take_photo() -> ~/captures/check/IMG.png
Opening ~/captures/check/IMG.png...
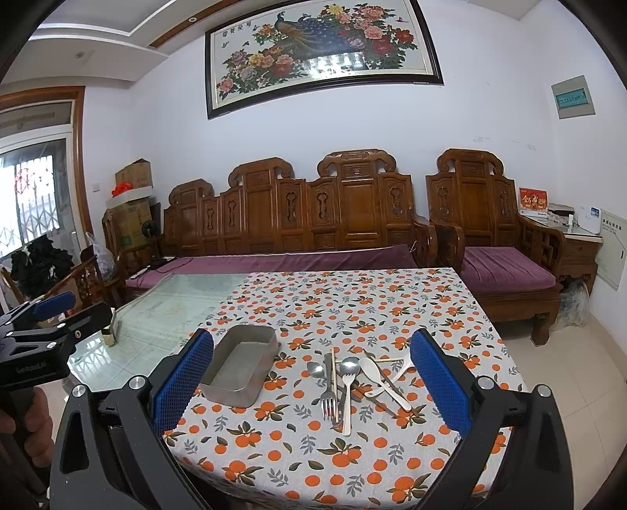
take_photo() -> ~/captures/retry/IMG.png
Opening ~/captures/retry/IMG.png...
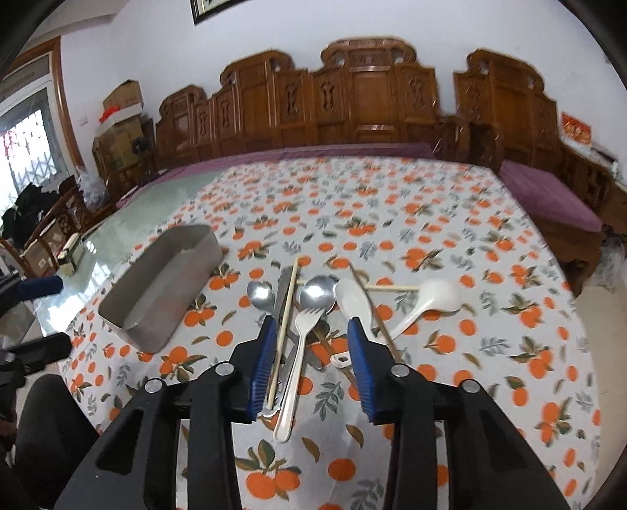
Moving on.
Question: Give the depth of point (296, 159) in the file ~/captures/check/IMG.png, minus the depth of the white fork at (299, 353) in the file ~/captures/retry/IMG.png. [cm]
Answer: 136.1

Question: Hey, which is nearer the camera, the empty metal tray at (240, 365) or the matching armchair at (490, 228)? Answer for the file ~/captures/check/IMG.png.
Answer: empty metal tray

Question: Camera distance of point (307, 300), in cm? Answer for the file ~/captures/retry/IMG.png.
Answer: 26.1

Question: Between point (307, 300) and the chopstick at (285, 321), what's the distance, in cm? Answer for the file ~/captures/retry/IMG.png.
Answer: 3.3

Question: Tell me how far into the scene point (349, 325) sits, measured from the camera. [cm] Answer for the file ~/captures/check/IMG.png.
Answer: 61.5

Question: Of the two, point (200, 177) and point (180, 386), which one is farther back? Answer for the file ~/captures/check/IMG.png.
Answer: point (200, 177)

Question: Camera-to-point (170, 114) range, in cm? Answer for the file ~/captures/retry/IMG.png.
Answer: 142.8

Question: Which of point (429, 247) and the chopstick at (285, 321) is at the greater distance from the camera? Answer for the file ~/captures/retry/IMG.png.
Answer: point (429, 247)

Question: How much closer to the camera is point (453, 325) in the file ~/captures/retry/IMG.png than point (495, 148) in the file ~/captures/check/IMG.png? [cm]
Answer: 95.9

